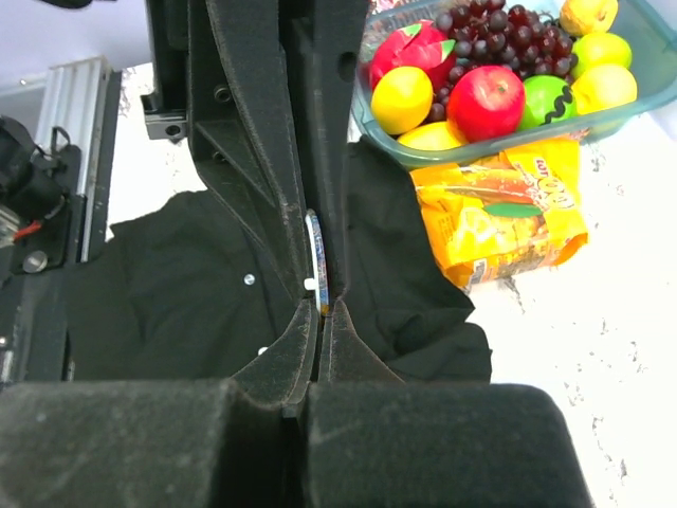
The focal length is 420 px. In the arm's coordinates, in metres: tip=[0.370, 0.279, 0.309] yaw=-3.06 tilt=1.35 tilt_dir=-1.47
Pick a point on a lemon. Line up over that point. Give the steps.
Lemon: pixel (403, 94)
Going straight down, the gripper lands at: (363, 410)
Gap right in the picture ≈ 0.059 m
Gap up in the picture ≈ 0.308 m
Picture right, in the arm's axes = (cos(yaw), sin(yaw)) = (cos(-3.06), sin(-3.06)) = (-0.997, -0.082)
Picture up, in the arm's axes = (-sin(yaw), cos(yaw)) = (0.082, -0.997)
Move = gap right * picture right + gap up * picture up = 0.059 * (-0.997, -0.082) + 0.308 * (0.082, -0.997) = (-0.034, -0.312) m
Target = tip + move = (0.370, 0.279) + (-0.034, -0.312) = (0.336, -0.033) m
Length of the move = sqrt((-0.034)^2 + (-0.312)^2) = 0.314 m
Lined up to begin with (within 0.02 m)? 0.314 >= 0.02, so no
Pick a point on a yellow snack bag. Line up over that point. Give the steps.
Yellow snack bag: pixel (501, 216)
Going straight down, the gripper lands at: (363, 410)
Gap right in the picture ≈ 0.143 m
Gap up in the picture ≈ 0.165 m
Picture right, in the arm's axes = (cos(yaw), sin(yaw)) = (cos(-3.06), sin(-3.06)) = (-0.997, -0.082)
Picture up, in the arm's axes = (-sin(yaw), cos(yaw)) = (0.082, -0.997)
Move = gap right * picture right + gap up * picture up = 0.143 * (-0.997, -0.082) + 0.165 * (0.082, -0.997) = (-0.129, -0.176) m
Target = tip + move = (0.370, 0.279) + (-0.129, -0.176) = (0.241, 0.103) m
Length of the move = sqrt((-0.129)^2 + (-0.176)^2) = 0.218 m
Lined up to begin with (within 0.02 m)? 0.218 >= 0.02, so no
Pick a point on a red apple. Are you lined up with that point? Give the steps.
Red apple: pixel (488, 101)
Going straight down, the gripper lands at: (363, 410)
Gap right in the picture ≈ 0.138 m
Gap up in the picture ≈ 0.270 m
Picture right, in the arm's axes = (cos(yaw), sin(yaw)) = (cos(-3.06), sin(-3.06)) = (-0.997, -0.082)
Picture up, in the arm's axes = (-sin(yaw), cos(yaw)) = (0.082, -0.997)
Move = gap right * picture right + gap up * picture up = 0.138 * (-0.997, -0.082) + 0.270 * (0.082, -0.997) = (-0.115, -0.281) m
Target = tip + move = (0.370, 0.279) + (-0.115, -0.281) = (0.255, -0.002) m
Length of the move = sqrt((-0.115)^2 + (-0.281)^2) = 0.304 m
Lined up (within 0.02 m)? 0.304 >= 0.02, so no
